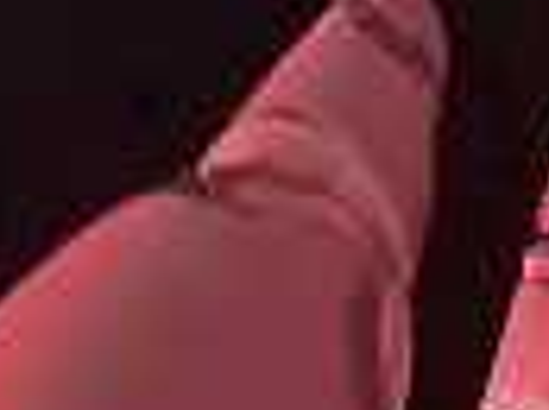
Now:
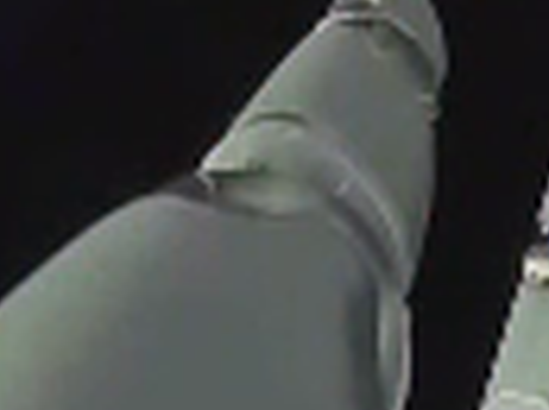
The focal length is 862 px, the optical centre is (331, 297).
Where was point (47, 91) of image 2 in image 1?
[57, 134]
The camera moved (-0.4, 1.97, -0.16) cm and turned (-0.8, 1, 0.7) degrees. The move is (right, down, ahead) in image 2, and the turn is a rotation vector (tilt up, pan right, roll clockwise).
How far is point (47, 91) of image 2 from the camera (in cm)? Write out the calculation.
Match in image 1: (57, 134)
Lens distortion: too large to triangulate
Depth by eye ≈ 62.3 cm
